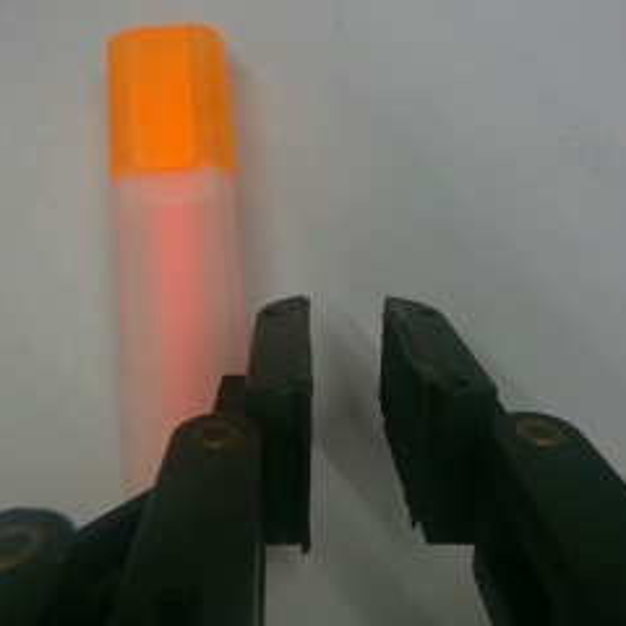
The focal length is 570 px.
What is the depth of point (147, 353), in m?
0.113
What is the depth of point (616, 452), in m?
0.118
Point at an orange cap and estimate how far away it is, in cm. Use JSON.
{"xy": [168, 82], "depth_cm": 11.7}
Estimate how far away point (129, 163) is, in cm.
11.7
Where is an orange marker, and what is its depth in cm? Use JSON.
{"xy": [173, 163], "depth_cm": 11.5}
